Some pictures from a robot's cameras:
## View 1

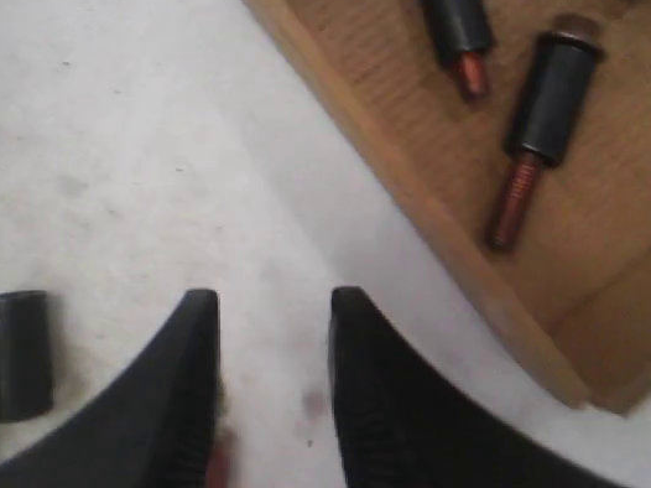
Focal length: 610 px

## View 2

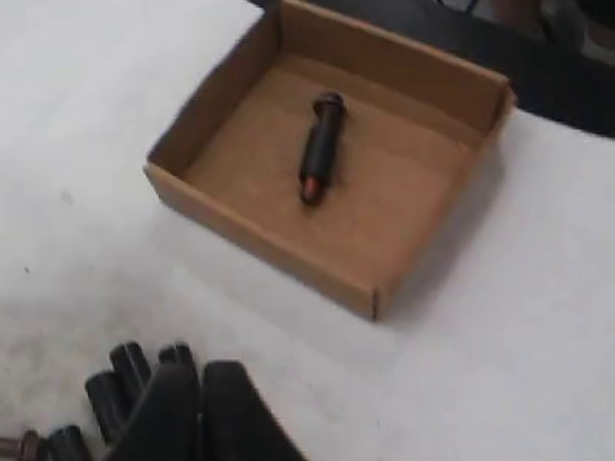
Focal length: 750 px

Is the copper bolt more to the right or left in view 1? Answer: right
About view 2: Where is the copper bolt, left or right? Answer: left
